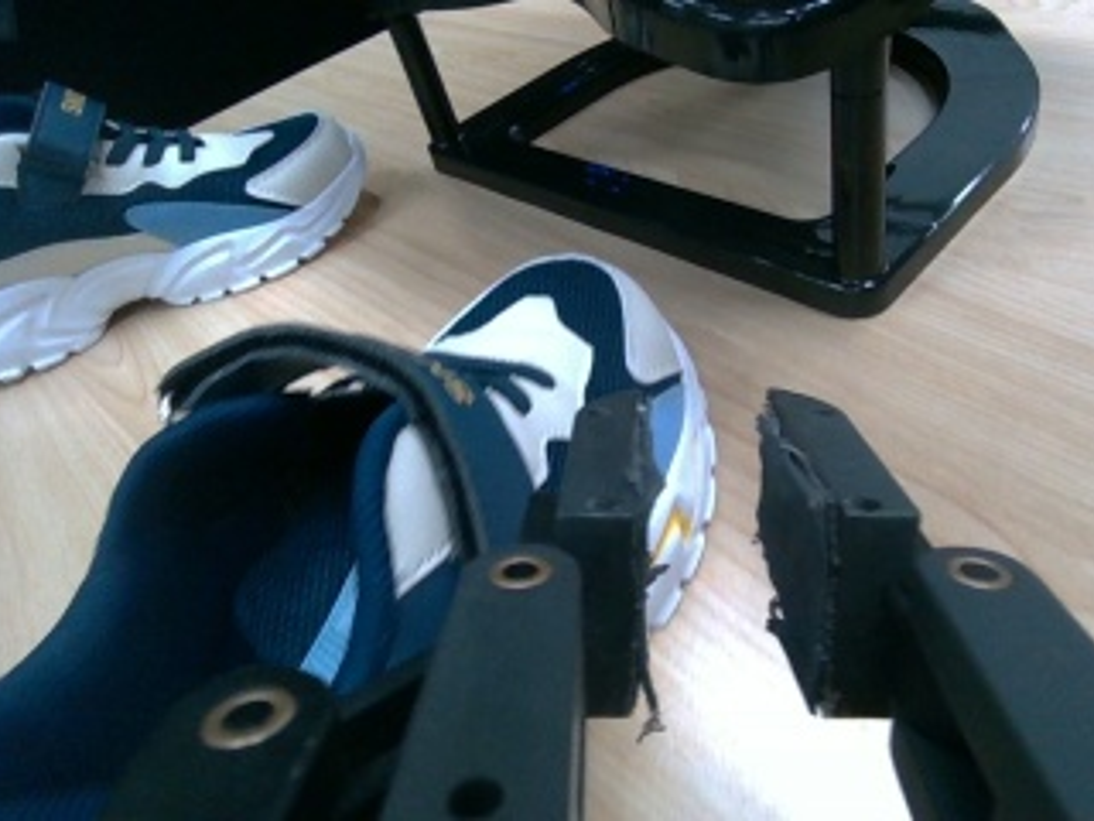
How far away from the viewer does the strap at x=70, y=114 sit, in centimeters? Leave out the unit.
30.3
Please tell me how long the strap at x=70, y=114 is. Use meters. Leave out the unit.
0.050
